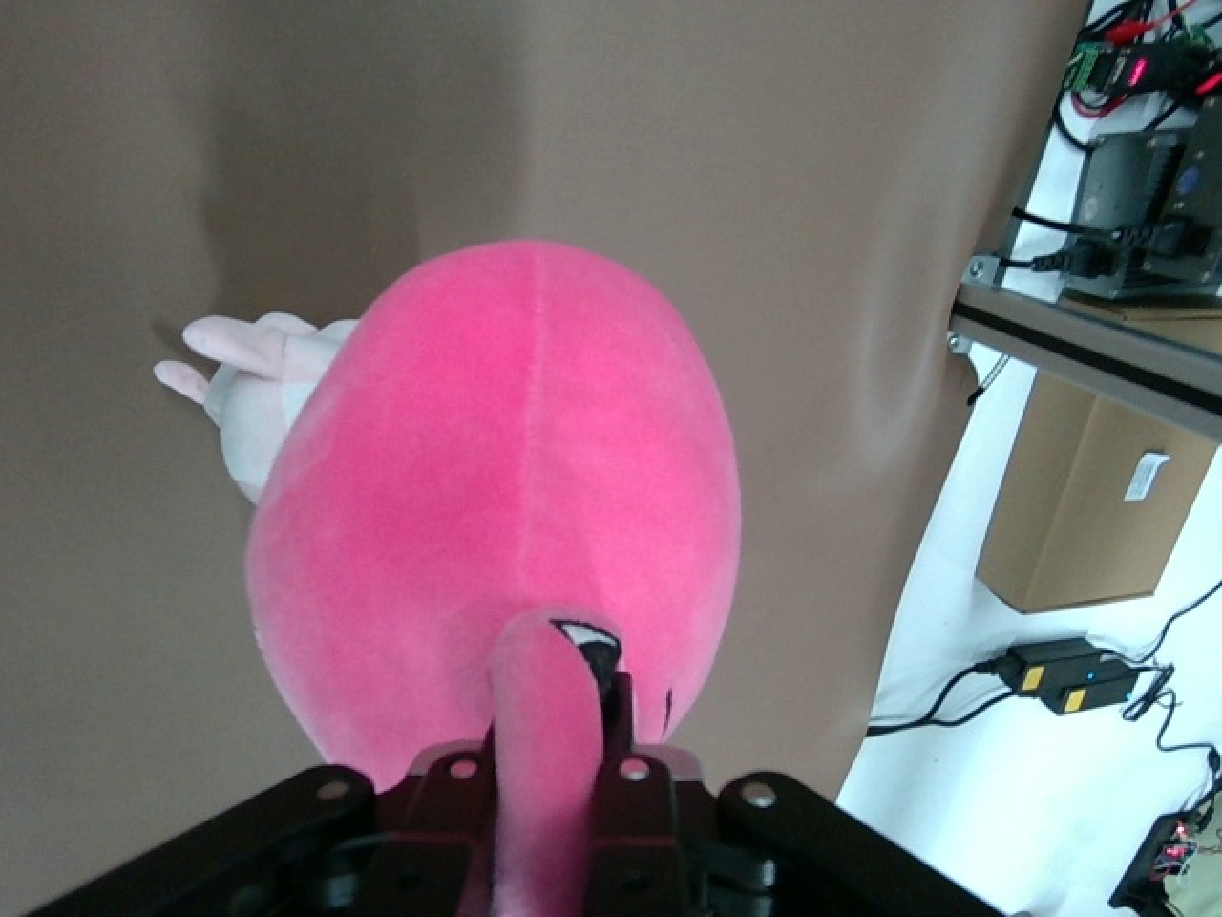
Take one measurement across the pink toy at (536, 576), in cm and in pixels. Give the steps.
Real span ≈ 12.6 cm
Edge pixels: (287, 439), (706, 671)
Span in pixels = √((706 − 287)² + (671 − 439)²) = 479 px
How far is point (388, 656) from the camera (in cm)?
16.3
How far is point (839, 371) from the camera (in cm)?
58.2
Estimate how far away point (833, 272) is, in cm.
54.6
